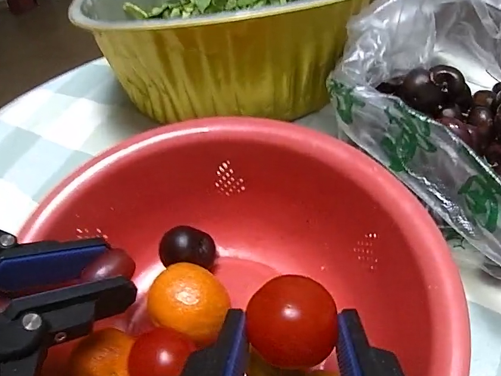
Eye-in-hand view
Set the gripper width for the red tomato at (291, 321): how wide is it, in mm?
That'd be about 30 mm.

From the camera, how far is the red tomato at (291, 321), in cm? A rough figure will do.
Roughly 11 cm from the viewpoint.

